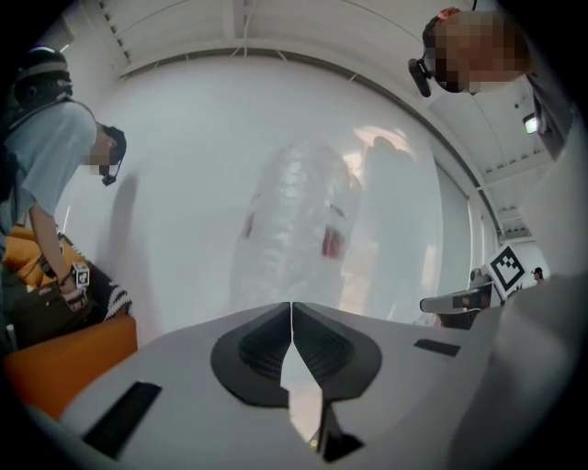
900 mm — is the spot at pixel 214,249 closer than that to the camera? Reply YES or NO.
YES.
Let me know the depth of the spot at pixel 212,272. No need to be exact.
500 mm.
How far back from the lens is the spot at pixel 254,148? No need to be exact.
587 mm.
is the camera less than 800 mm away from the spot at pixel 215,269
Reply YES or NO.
YES.
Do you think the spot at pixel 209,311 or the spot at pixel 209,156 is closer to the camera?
The spot at pixel 209,311.
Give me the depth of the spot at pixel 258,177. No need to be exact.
573 mm.
